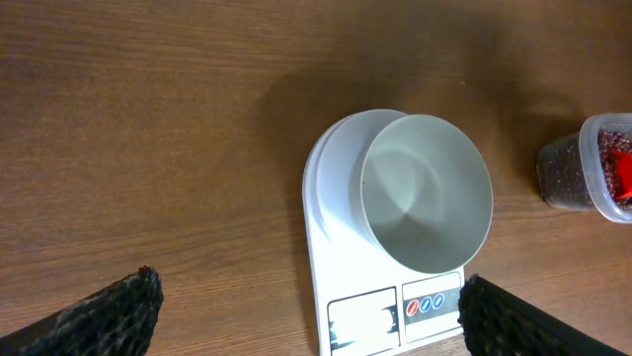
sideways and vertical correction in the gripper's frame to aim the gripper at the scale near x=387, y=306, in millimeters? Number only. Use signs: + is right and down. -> +64, +156
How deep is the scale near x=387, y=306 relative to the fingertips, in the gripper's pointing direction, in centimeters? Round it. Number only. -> 14
